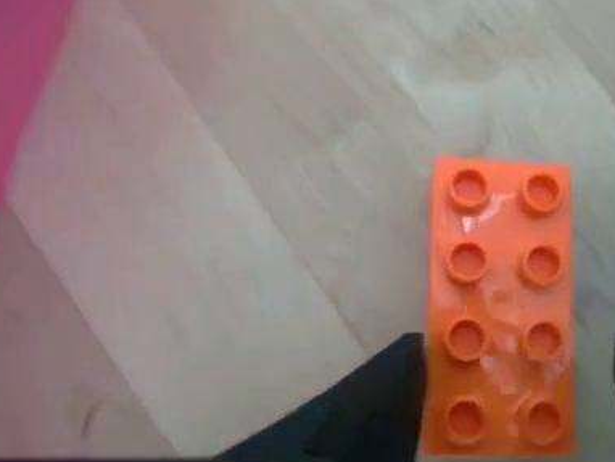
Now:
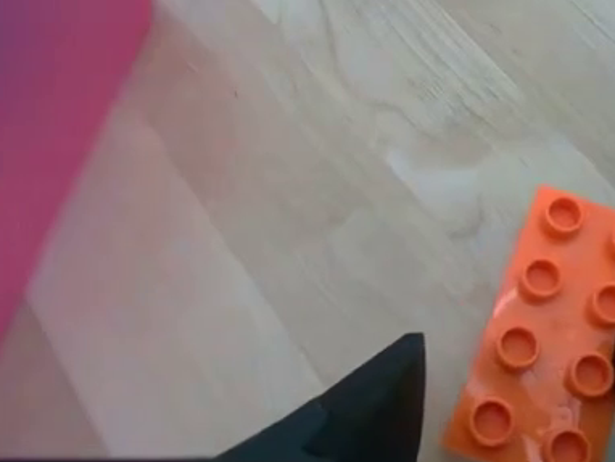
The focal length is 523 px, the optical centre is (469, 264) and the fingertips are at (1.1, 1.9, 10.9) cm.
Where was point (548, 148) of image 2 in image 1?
[560, 70]
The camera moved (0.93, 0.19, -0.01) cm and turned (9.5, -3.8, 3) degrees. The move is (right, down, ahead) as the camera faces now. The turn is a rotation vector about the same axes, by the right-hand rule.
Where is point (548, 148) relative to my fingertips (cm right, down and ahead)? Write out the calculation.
Match in image 1: (560, 70)
Lens distortion: small
With the camera's turn undone = (560, 70) rotated by (-9.5, 3.8, -3) degrees = (583, 157)
Parallax in x = 583 - 548 = 35 px
Pixels from centre = 583 - 469 = 114 px
Depth = (focal length · move right - pixels from centre · move ahead) / parallax = (523 · 0.93 - 114 · (-0.01)) / 35 = (486.39 - (-1.14)) / 35 = 487.53 / 35 = 13.9 cm
Right of the camera = (x - centre x) · depth / focal length = (548 - 469) · 13.9 / 523 = 2.1 cm
Down from the camera = (y - centre y) · depth / focal length = (148 - 264) · 13.9 / 523 = -3.1 cm
Offset = (right, down, depth) - fingertips = (2.1, -3.1, 13.9) - (1.1, 1.9, 10.9) = (1.0, -5.0, 3.0) cm
Would closing now pinch that exact spot? no
